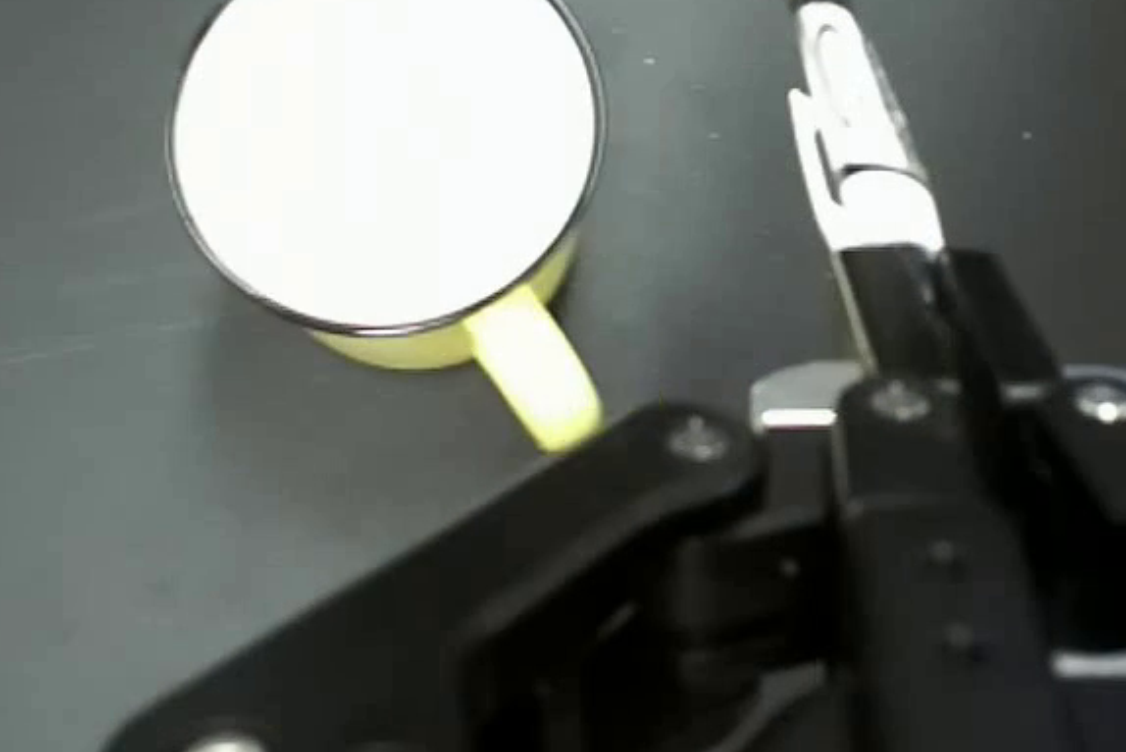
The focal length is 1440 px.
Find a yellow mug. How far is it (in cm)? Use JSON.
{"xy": [393, 103], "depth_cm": 31.8}
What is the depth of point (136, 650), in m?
0.362
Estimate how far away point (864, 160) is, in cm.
17.5
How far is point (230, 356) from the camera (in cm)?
38.3
